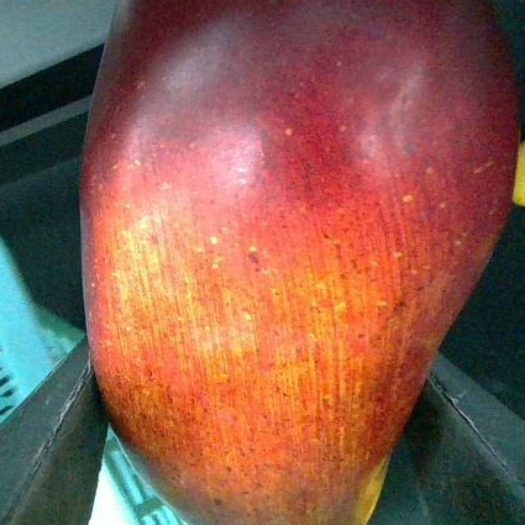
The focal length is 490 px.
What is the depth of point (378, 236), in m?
0.062
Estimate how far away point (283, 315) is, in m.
0.064
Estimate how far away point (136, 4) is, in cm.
7.0
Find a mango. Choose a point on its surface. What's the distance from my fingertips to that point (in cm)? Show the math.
Where the fingertips would meet: at (249, 345), depth ≈ 10.0 cm
Mango: at (298, 204), depth ≈ 6.2 cm
Forward = object depth − fingertip depth = 6.2 − 10.0 = -3.8 cm
Right of the fingertips ≈ 0.3 cm
Down from the fingertips ≈ -2.6 cm
Total distance = √(forward² + right² + down²) = √((-3.8)² + 0.3² + (-2.6)²) = 4.6 cm
